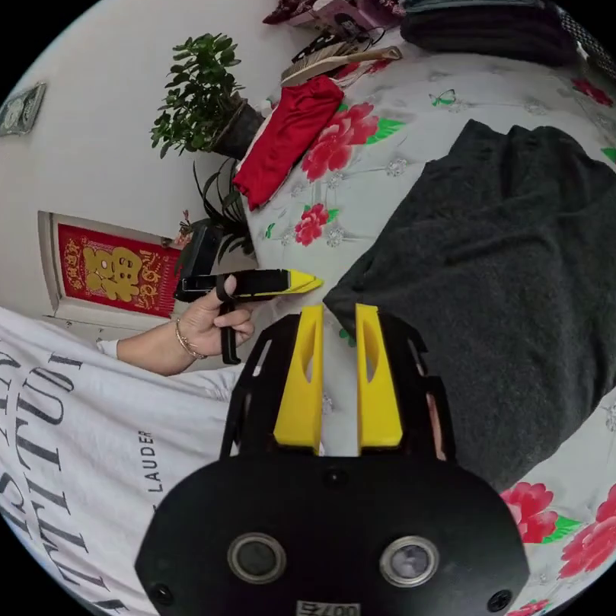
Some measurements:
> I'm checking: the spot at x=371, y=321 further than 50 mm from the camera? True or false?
True
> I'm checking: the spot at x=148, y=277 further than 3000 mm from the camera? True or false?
False
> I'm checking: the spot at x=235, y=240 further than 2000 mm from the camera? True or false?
False
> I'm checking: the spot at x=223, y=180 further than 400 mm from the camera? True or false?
True
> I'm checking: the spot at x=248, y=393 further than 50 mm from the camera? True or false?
True
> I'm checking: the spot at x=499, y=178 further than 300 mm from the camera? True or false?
False
